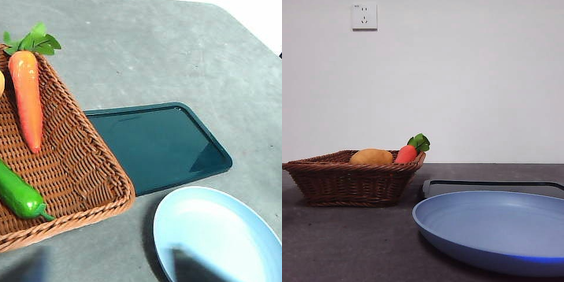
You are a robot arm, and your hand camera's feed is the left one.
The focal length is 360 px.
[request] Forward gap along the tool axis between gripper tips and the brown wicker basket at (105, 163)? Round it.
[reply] About 29 cm.
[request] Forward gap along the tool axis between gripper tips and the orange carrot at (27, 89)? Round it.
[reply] About 36 cm.
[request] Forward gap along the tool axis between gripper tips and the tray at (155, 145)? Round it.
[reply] About 44 cm.
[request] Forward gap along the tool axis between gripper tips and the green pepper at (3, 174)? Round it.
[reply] About 25 cm.
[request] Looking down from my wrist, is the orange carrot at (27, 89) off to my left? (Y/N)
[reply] Y.
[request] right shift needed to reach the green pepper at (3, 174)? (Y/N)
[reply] N.
